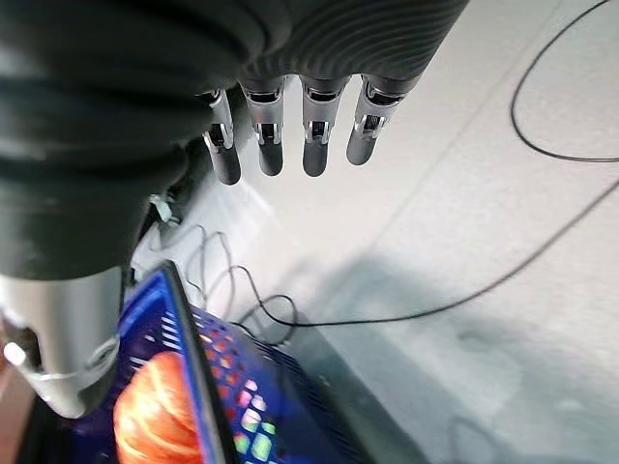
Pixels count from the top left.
> Which of the surface at x=46, y=73 and the surface at x=558, y=177 is the camera farther from? Tell me briefly.
The more distant is the surface at x=558, y=177.
> Is it the surface at x=307, y=309 or the surface at x=384, y=68 that's farther from the camera? Tell me briefly.
Probably the surface at x=307, y=309.
> If you measured straight from the surface at x=307, y=309 to the surface at x=384, y=68 with a ruler, what would you get, in cm? Tell me briefly.
I get 72.0 centimeters.
> Estimate the camera's range to the surface at x=335, y=214. In cm, please. Tell me briefly.
90.1 centimeters from the camera.
